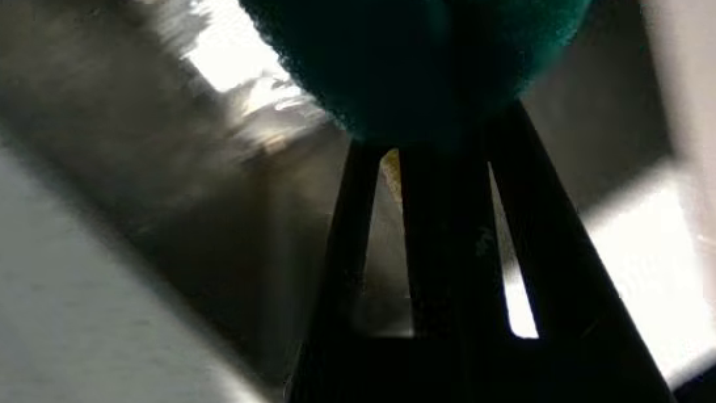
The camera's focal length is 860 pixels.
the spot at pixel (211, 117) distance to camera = 49 cm
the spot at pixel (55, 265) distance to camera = 33 cm
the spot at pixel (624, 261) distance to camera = 36 cm
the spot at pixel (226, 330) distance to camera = 36 cm
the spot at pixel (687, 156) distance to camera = 33 cm
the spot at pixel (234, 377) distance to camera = 36 cm
